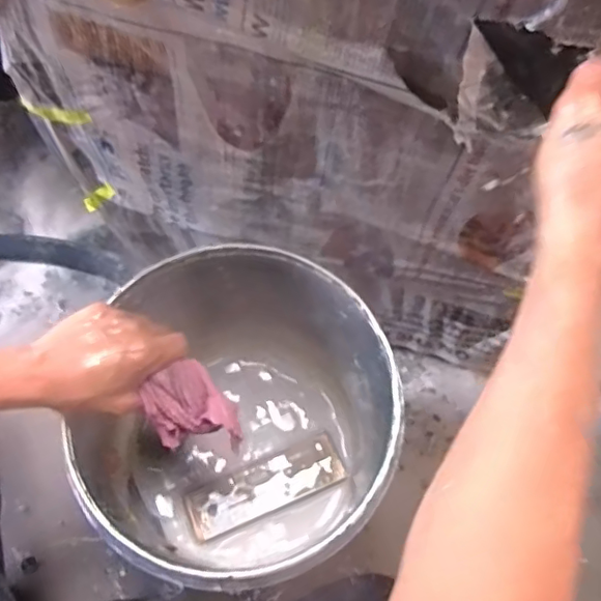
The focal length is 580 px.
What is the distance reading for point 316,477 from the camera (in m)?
0.721

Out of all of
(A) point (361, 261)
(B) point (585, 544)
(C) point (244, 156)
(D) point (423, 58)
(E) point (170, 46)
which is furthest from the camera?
(B) point (585, 544)

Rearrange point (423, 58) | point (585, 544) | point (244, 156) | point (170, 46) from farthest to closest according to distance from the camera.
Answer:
1. point (585, 544)
2. point (244, 156)
3. point (170, 46)
4. point (423, 58)

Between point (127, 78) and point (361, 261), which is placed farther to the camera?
point (361, 261)

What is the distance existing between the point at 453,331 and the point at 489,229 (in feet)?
0.789

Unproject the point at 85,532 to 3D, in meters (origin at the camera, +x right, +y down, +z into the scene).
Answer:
(-0.291, 0.314, 0.786)

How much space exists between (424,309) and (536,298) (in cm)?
46.8

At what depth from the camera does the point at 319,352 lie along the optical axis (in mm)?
747

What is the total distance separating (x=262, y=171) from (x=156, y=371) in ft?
0.783

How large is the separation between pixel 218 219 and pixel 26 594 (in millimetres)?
563

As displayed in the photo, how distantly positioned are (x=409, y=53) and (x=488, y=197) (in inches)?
6.81

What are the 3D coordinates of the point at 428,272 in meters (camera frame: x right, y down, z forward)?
(0.149, -0.033, 0.677)

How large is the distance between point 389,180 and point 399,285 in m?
0.187

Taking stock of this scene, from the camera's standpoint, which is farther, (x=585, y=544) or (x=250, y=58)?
(x=585, y=544)

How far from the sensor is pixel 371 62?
0.458 metres

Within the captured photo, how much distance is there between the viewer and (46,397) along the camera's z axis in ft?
1.544

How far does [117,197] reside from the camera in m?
0.739

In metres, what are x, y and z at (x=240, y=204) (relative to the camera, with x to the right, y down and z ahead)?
(-0.069, -0.110, 0.669)

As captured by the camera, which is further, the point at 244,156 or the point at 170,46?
the point at 244,156

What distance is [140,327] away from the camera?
0.523 meters

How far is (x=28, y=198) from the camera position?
1.008 metres

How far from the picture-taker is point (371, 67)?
0.458 m

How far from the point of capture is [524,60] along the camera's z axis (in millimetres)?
424
